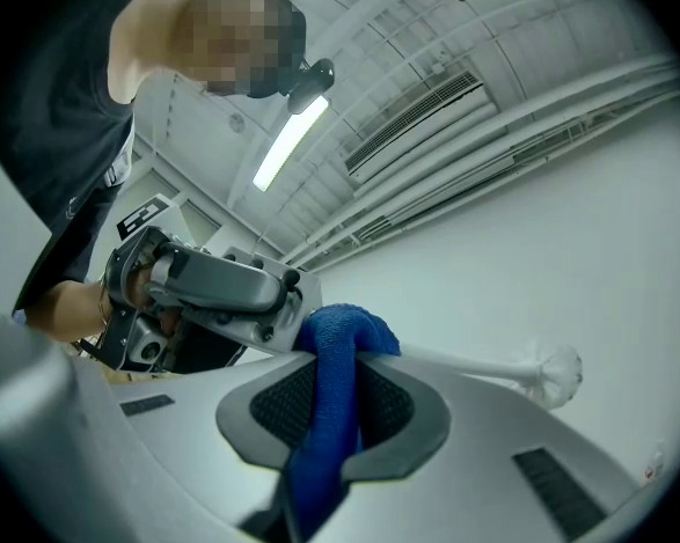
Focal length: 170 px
What's the distance to the point at 334,217 from the camera position?
[1] 1.89 meters
[2] 1.02 meters
[1] 1.89 meters
Would you say the point at 285,226 or the point at 345,134 is farther from the camera?
[1] the point at 345,134
[2] the point at 285,226
[2] the point at 285,226
Please identify which of the point at 337,268 and the point at 409,222 is nearest the camera.
[1] the point at 409,222
[2] the point at 337,268
[1] the point at 409,222
As seen in the photo, which lies farther from the camera: the point at 387,120 or the point at 335,218?
[1] the point at 387,120
[2] the point at 335,218
[2] the point at 335,218
Measure the straight-line distance from the point at 409,222 to the point at 387,120.
[1] 0.99 meters
[2] 4.50 meters
[3] 2.11 meters
[1] 0.99 meters
